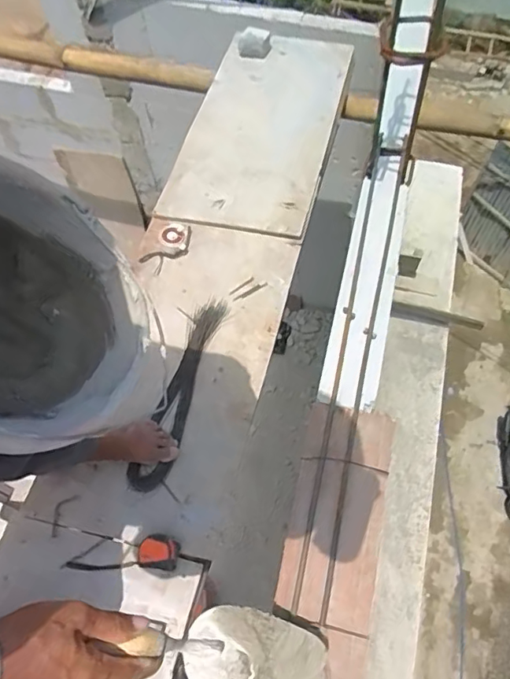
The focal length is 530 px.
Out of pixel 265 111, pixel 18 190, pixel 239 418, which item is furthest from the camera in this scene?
pixel 265 111

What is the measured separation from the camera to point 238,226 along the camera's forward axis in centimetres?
141.3

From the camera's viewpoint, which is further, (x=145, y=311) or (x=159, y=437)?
(x=159, y=437)

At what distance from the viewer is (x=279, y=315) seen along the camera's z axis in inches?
49.23

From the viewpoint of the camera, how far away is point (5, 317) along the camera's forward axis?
59.1cm

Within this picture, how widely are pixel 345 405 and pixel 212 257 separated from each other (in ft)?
2.687

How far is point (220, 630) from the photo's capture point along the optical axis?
471mm

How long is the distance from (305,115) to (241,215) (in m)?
0.477

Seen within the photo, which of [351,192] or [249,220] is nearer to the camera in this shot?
[249,220]

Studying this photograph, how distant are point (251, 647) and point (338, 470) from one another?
217mm

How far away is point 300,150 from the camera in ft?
5.104

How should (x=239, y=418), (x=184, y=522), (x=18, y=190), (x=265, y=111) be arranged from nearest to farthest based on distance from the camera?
1. (x=18, y=190)
2. (x=184, y=522)
3. (x=239, y=418)
4. (x=265, y=111)

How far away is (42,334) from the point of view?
56.8 cm

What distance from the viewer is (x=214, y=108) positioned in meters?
1.711

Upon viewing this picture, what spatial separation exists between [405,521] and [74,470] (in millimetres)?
2148

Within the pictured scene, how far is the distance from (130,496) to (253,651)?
2.016 ft

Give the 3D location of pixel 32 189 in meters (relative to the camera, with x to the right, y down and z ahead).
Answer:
(-0.183, -0.120, 0.484)

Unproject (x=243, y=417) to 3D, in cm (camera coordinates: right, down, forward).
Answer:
(-2.2, 16.9, 110.5)

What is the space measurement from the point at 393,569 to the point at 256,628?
7.910ft

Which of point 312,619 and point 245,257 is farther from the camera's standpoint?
point 245,257

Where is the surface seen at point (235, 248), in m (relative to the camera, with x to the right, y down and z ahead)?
(-0.043, -0.219, 1.384)

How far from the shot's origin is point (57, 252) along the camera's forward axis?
0.552 m

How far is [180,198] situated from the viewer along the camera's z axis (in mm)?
1501
